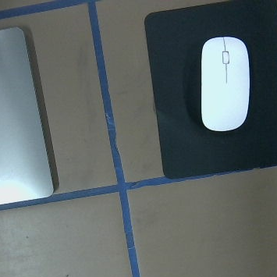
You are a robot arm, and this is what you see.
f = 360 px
Could you tell me the width of the mouse near [224, 83]? Answer: 5.8 centimeters
From the image, estimate how long the mouse near [224, 83] really is. Answer: 11.2 centimeters
